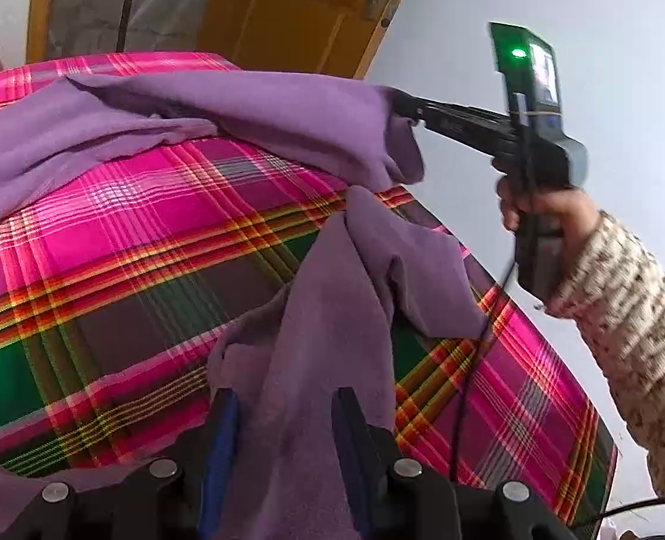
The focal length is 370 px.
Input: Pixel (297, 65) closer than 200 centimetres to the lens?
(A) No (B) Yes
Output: (B) Yes
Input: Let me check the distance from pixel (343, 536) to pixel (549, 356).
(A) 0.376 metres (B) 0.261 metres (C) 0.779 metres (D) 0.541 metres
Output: (B) 0.261 metres
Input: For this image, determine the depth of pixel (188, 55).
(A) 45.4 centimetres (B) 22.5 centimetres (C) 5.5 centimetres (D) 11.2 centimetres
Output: (A) 45.4 centimetres
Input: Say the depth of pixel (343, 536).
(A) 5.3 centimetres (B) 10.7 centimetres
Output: (B) 10.7 centimetres
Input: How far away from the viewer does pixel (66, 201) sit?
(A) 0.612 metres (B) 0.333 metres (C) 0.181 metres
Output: (C) 0.181 metres
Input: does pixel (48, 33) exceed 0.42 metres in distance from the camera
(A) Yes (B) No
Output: (A) Yes
